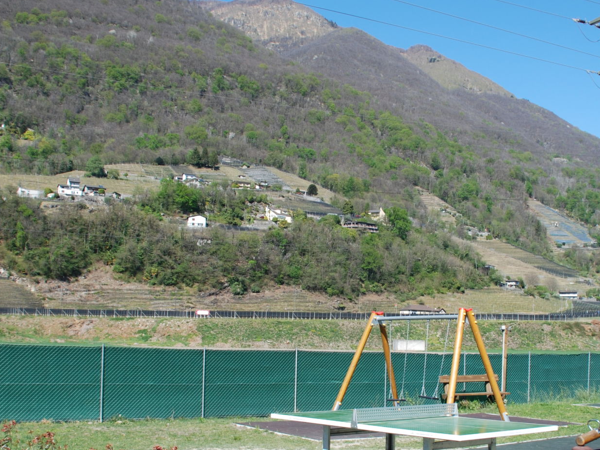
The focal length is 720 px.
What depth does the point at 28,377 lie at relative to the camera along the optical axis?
14867 mm

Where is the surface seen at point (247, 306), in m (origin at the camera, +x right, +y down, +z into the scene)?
(-5.50, 8.68, 76.73)

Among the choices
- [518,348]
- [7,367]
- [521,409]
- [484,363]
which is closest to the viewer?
[484,363]

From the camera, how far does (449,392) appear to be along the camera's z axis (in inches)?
346

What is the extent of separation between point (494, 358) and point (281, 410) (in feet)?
23.8

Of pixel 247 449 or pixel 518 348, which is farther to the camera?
pixel 518 348

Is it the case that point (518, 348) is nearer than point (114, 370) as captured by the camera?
No

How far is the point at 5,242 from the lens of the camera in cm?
7896

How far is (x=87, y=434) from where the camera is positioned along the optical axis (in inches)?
522

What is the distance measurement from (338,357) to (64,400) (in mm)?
6776

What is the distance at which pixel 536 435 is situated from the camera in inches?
556

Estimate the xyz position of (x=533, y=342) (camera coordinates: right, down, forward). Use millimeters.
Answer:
(18737, 9399, 56195)

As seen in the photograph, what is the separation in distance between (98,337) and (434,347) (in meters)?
22.4

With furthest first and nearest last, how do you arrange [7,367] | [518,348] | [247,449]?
1. [518,348]
2. [7,367]
3. [247,449]

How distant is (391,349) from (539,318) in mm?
52902

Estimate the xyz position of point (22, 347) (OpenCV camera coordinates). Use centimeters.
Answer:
(-561, 252, 1499)

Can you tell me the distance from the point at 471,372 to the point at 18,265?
64.4m

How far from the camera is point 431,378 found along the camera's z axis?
1982 cm

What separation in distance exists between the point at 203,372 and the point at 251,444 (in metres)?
4.27

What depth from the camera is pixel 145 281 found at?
77874mm

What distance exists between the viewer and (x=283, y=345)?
4873cm

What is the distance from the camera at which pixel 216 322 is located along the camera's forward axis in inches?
1968

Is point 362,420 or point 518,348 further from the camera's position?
point 518,348
